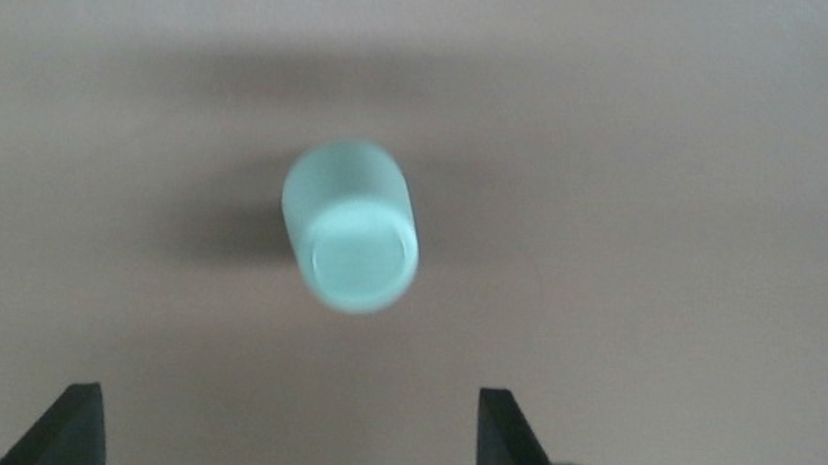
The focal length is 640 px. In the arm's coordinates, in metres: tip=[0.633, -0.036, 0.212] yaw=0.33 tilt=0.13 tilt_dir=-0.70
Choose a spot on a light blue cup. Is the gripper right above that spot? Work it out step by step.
Light blue cup: pixel (347, 206)
Where the gripper would land: (292, 216)
Gap right in the picture: about 0.026 m
Gap up in the picture: about 0.013 m
Picture right, in the arm's axes = (cos(yaw), sin(yaw)) = (cos(0.33), sin(0.33)) = (0.946, 0.324)
Picture up, in the arm's axes = (-sin(yaw), cos(yaw)) = (-0.324, 0.946)
Move = gap right * picture right + gap up * picture up = 0.026 * (0.946, 0.324) + 0.013 * (-0.324, 0.946) = (0.020, 0.021) m
New position = tip + move = (0.633, -0.036) + (0.020, 0.021) = (0.653, -0.015) m
Distance to move = sqrt(0.020^2 + 0.021^2) = 0.029 m
Lined up (within 0.02 m)? 0.029 >= 0.02, so no
